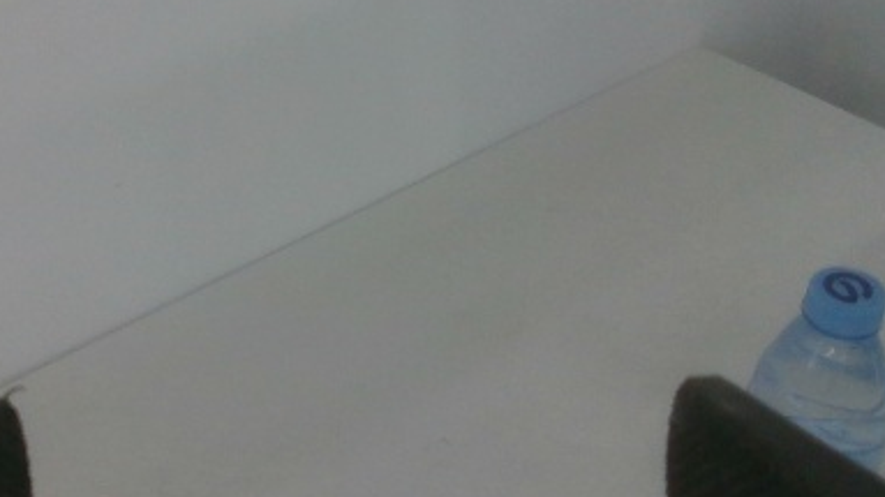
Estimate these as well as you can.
Exercise: find the lateral displacement from the fingertips to the bottle.
A. 21.5 centimeters left
B. 21.5 centimeters right
B.
How far does the hand need to go straight ahead to be even with the bottle?
A. 29.0 centimeters
B. 55.3 centimeters
A.
